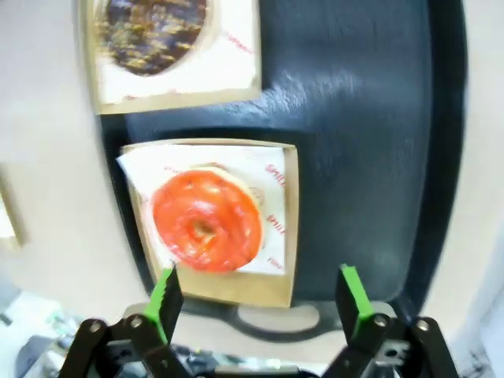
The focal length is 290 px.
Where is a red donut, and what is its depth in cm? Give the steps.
Position in the image: (207, 221)
Edges: (170, 179), (246, 264)
Span in the image = √((246 - 170)² + (264 - 179)²) = 114 px
True span ≈ 9.2 cm
Distance = focal length · true span / span in the image = 290 · 9.2 / 114 = 23.4 cm
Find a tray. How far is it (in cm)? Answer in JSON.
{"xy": [354, 117], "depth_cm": 19.6}
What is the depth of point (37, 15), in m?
0.203
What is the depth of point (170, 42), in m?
0.162
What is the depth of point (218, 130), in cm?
22.0
